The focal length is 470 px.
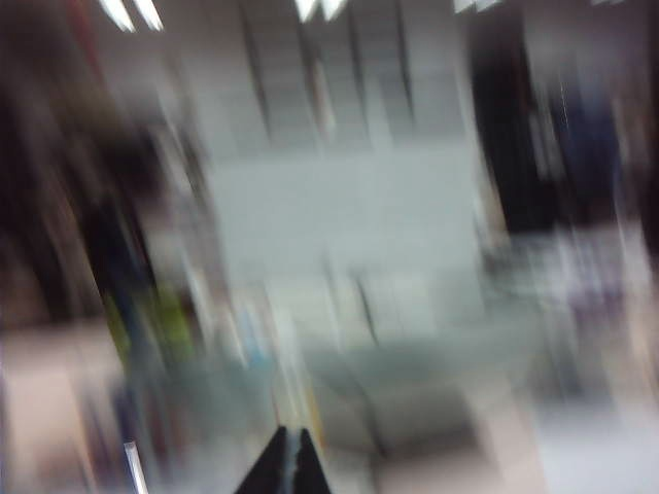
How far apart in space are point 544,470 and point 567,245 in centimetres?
62.6

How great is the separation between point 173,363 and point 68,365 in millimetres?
155

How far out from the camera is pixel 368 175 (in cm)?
93.6

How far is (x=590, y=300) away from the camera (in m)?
0.887

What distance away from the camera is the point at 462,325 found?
2.826ft

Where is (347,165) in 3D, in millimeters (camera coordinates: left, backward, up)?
(-18, -932, 166)

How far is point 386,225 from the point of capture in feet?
3.149

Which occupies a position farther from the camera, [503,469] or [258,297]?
[258,297]

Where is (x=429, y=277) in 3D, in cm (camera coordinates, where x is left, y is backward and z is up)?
(-19.3, -98.3, -6.1)

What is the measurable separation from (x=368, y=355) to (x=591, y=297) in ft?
1.438

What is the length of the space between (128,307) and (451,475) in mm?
752

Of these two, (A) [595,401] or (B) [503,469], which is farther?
(A) [595,401]

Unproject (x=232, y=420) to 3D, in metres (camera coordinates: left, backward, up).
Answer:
(0.181, -0.802, -0.295)

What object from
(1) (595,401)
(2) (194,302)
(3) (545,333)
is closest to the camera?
(1) (595,401)

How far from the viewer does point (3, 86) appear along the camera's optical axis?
1125 mm

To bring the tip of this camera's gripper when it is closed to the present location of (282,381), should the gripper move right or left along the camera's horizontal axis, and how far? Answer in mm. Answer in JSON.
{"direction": "left", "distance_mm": 78}

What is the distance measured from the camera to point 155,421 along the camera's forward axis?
0.727 metres

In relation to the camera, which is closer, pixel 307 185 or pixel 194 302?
pixel 307 185

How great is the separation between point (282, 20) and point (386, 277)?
662mm

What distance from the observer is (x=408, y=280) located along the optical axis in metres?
0.984

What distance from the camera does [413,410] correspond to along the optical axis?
2.884ft

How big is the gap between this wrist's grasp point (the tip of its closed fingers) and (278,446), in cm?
0.9

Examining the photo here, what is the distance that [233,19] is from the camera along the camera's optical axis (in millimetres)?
1107

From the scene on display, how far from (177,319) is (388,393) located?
0.472 meters

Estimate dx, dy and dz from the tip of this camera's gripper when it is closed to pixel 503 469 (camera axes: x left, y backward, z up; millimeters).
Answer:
(-260, -622, -300)

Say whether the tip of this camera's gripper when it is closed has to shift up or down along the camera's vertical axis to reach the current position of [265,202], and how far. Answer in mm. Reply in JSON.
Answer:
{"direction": "up", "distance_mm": 132}

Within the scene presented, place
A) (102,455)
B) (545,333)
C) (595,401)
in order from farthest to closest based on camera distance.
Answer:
(545,333) → (595,401) → (102,455)
